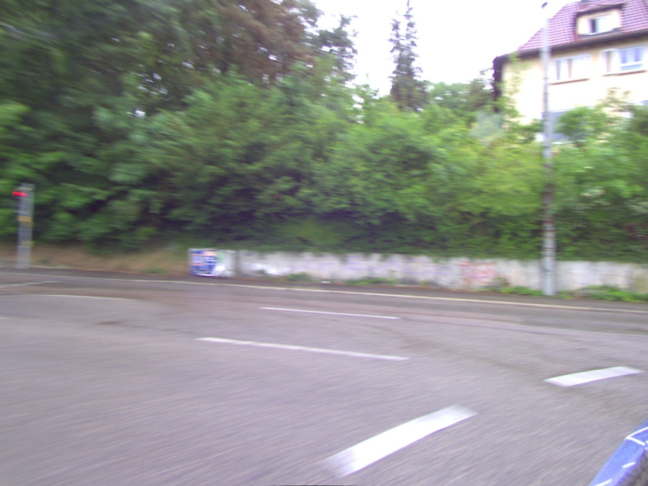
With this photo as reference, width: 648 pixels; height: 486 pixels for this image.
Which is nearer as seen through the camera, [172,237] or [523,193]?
[523,193]

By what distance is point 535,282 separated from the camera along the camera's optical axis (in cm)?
1347

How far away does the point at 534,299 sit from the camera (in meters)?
11.9

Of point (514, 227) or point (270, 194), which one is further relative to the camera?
point (270, 194)

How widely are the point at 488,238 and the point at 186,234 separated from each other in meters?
12.8

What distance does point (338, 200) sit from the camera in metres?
14.2

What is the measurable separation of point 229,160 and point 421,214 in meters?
7.02

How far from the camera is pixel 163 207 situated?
1922 cm

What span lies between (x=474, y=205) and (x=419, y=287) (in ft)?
10.7

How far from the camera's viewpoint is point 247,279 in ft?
50.0

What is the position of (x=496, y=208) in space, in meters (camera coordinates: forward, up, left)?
(13.08, 1.08, -5.57)

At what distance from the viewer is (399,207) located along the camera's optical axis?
44.6 ft

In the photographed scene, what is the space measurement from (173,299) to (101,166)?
10156 millimetres

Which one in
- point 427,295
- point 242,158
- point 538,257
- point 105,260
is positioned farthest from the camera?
point 105,260

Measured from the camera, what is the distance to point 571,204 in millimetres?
12931

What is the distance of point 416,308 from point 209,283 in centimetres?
735

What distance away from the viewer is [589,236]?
13.2 m

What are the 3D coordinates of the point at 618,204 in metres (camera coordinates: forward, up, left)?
(12.48, 1.13, -9.01)

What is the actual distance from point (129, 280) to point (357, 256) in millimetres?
8390

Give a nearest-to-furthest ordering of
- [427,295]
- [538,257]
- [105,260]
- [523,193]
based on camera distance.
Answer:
[427,295], [538,257], [523,193], [105,260]

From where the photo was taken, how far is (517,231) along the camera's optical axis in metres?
14.0

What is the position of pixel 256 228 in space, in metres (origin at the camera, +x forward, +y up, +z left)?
(16.21, 0.57, 2.74)

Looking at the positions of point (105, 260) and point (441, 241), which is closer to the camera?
point (441, 241)
